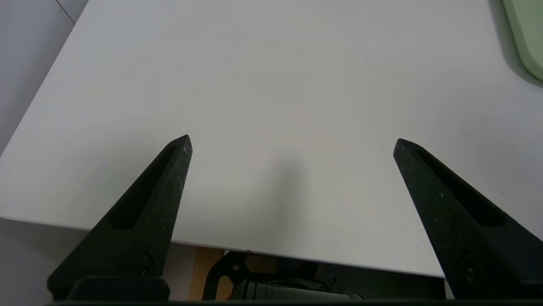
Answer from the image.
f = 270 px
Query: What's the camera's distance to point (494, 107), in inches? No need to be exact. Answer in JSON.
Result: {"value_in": 9}
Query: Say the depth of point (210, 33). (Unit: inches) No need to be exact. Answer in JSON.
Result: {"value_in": 10}
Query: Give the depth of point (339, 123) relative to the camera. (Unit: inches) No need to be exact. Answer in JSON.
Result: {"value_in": 9}
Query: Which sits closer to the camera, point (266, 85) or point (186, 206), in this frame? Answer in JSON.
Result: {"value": "point (186, 206)"}
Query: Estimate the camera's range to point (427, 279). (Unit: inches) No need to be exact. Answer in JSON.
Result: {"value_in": 7}
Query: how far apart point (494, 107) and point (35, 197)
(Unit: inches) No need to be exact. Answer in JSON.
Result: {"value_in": 15}
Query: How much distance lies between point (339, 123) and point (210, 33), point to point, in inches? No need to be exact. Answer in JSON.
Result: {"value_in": 6}
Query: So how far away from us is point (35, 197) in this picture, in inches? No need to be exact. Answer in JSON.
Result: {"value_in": 8}
